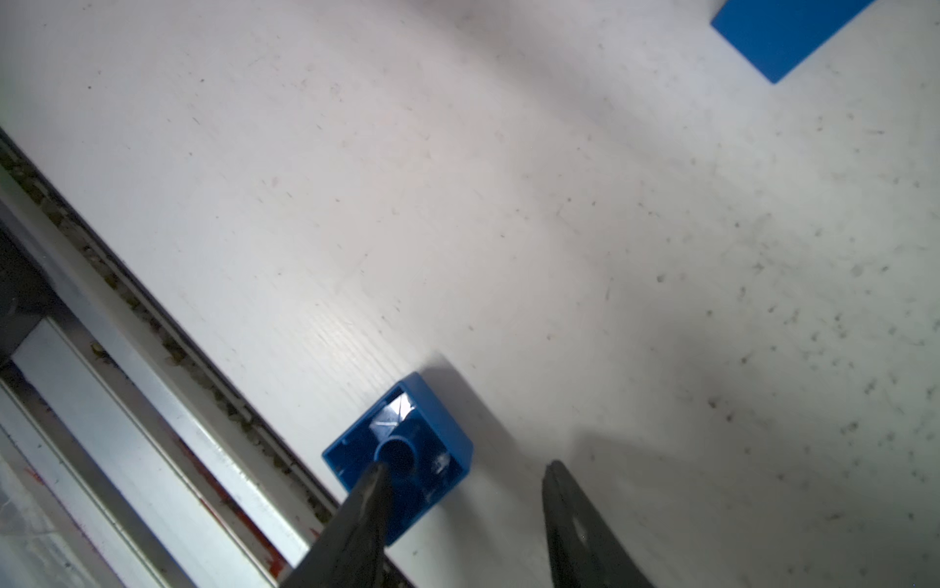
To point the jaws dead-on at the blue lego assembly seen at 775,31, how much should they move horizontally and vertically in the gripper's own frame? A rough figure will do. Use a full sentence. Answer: To aim the arm at the blue lego assembly seen at 775,31, jog it 0.10m to the right and 0.11m up.
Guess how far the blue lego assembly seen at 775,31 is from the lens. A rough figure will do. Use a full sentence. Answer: Looking through the camera, the blue lego assembly seen at 775,31 is about 0.11m away.
